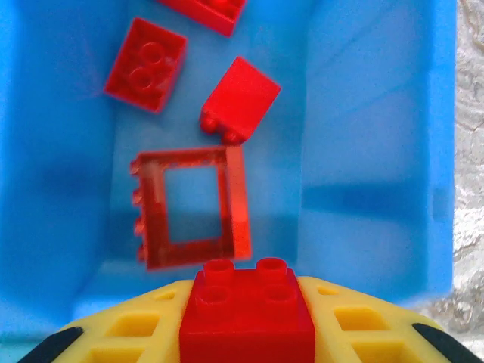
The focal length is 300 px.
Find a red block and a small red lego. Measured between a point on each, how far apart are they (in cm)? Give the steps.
Red block: at (141, 79), depth ~ 17.0 cm
Small red lego: at (219, 15), depth ~ 18.2 cm
Difference in the image plane ~ 6.2 cm
Depth difference = 18.2 - 17.0 = 1.2 cm
Total distance = sqrt(difference in the image plane**2 + depth difference**2) = sqrt(6.2**2 + 1.2**2) = 6.3 cm
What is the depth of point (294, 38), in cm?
20.8
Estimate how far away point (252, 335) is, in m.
0.062
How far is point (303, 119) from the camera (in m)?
0.206
